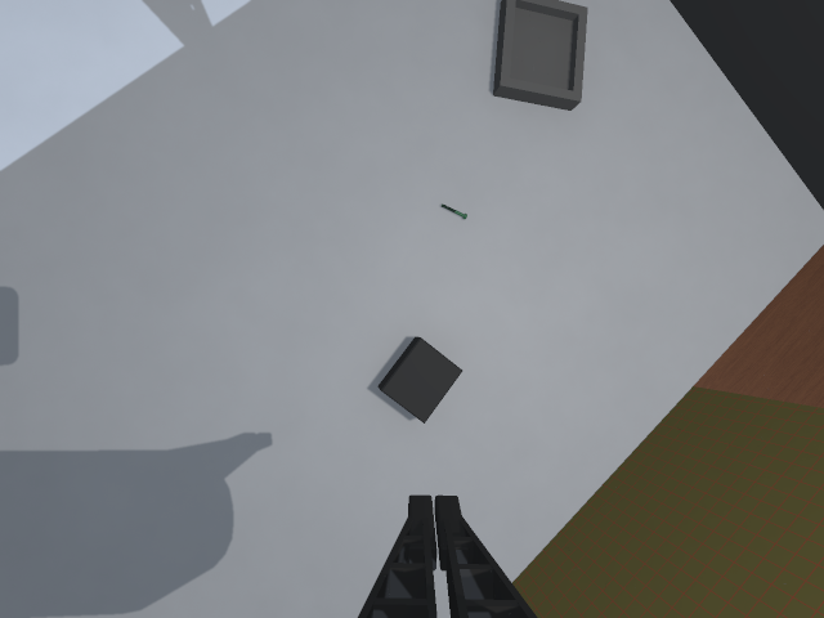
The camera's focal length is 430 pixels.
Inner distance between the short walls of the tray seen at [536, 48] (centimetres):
7.2
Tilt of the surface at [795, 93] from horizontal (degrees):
90
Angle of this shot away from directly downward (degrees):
11
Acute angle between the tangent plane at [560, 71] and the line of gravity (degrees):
90
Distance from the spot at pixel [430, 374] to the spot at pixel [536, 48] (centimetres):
31.0
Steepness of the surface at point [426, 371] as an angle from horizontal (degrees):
0
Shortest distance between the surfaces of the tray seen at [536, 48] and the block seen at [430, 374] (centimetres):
23.0
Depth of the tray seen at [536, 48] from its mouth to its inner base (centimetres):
0.9
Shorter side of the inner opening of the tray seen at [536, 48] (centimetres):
6.1
